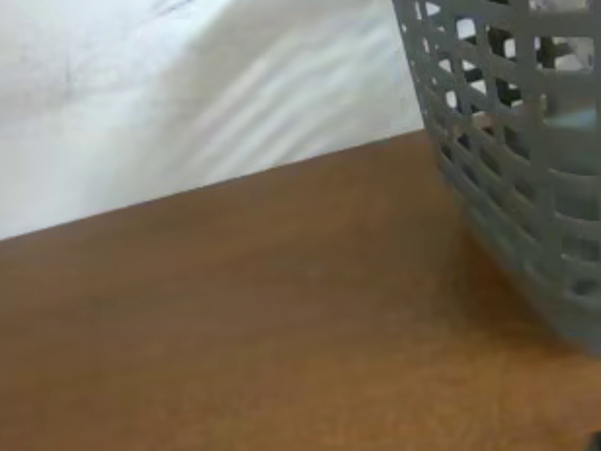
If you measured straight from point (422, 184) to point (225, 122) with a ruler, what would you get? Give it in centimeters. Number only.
19.7
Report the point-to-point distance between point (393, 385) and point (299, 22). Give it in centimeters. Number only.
35.6
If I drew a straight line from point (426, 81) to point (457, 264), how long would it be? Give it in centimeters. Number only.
12.0
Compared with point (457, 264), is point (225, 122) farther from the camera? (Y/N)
Y.
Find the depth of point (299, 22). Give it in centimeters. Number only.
57.1
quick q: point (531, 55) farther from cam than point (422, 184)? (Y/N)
N.
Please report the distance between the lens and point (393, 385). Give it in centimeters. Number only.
34.1
